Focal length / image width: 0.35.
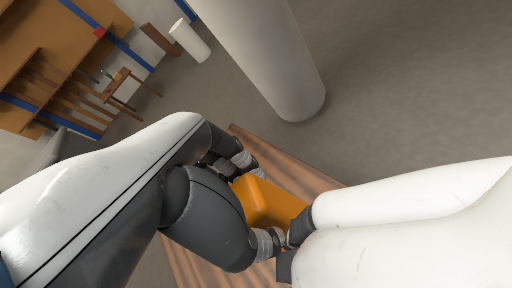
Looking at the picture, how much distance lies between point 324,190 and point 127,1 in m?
6.778

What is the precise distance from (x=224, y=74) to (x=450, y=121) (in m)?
2.683

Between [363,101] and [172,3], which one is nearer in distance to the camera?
[363,101]

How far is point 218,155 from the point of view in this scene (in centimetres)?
23.6

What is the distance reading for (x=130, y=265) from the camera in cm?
7.3

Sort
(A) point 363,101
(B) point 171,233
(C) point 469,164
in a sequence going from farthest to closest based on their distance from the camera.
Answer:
(A) point 363,101 > (B) point 171,233 > (C) point 469,164

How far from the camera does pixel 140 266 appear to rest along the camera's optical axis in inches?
79.24

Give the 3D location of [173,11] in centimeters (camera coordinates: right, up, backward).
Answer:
(-241.4, 387.7, -561.1)

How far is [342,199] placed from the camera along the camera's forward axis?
0.320 ft

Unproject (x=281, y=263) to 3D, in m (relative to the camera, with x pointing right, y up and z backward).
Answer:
(0.019, -0.091, -0.146)

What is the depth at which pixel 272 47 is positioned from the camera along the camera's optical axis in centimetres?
115.1

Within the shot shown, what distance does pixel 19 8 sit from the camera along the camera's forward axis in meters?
3.839

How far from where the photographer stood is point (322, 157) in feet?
4.791

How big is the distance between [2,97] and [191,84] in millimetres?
4192

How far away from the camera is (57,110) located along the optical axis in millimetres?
4617

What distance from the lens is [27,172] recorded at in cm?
360.6

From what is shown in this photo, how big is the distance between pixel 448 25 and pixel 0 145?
8.072m

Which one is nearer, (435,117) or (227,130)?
(227,130)

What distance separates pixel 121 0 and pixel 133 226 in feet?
22.685

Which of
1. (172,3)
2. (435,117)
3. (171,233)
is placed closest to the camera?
(171,233)

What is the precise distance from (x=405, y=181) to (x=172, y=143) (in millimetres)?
113

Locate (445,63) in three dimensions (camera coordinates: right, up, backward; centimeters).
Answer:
(127.5, 54.1, -129.0)

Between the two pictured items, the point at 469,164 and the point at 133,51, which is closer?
the point at 469,164
